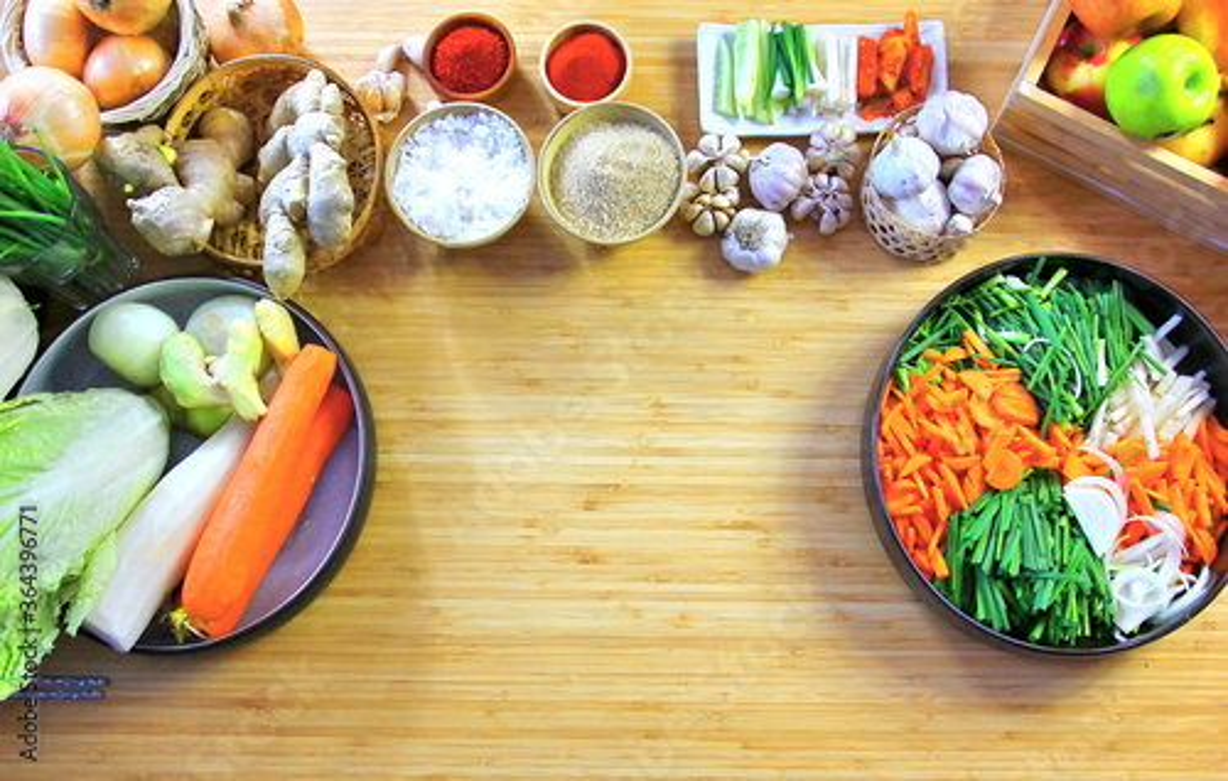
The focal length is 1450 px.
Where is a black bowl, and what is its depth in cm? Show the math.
Position in the image: (325, 499)
Edge pixels: (119, 293), (335, 573)
Size in the image = sqrt((335 - 119)^2 + (573 - 293)^2) = 354 px
Actual size: about 25.2 cm
Distance from the camera = focal length * actual size / size in the image = 1450 * 25.2 / 354 = 103.2 cm
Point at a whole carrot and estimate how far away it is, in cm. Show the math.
Position in the image: (259, 502)
Edge pixels: (200, 632), (325, 349)
Size in the image = sqrt((325 - 200)^2 + (632 - 349)^2) = 309 px
Actual size: about 21.2 cm
Distance from the camera = focal length * actual size / size in the image = 1450 * 21.2 / 309 = 99.5 cm
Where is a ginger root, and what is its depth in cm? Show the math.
Position in the image: (303, 182)
Edge pixels: (291, 295), (315, 72)
Size in the image = sqrt((315 - 291)^2 + (295 - 72)^2) = 224 px
Actual size: about 16.0 cm
Distance from the camera = focal length * actual size / size in the image = 1450 * 16.0 / 224 = 103.6 cm
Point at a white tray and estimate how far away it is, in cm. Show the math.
Position in the image: (804, 119)
Edge pixels: (701, 97), (944, 60)
Size in the image = sqrt((944 - 701)^2 + (97 - 60)^2) = 246 px
Actual size: about 19.3 cm
Distance from the camera = focal length * actual size / size in the image = 1450 * 19.3 / 246 = 113.8 cm
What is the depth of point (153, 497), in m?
1.003
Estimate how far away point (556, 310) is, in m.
1.104
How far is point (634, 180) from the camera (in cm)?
107.8
